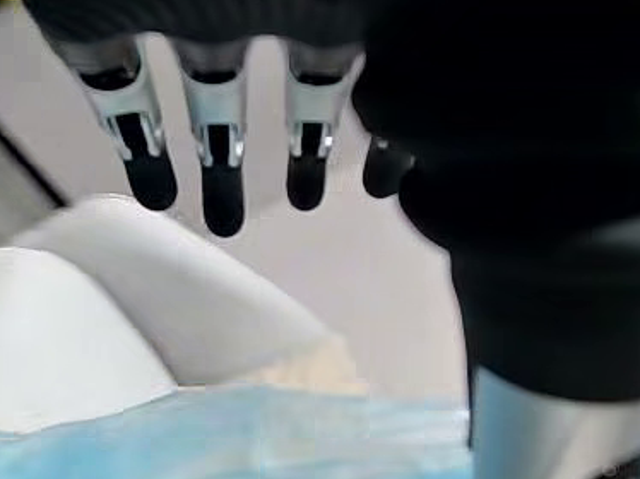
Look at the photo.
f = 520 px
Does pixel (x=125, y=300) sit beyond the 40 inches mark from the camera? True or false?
False
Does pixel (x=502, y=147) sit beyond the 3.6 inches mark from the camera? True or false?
False
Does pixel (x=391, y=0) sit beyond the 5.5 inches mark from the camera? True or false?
False
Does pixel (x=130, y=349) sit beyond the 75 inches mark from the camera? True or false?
False
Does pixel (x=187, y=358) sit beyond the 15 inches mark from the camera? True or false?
True
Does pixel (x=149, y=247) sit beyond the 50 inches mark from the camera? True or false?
False
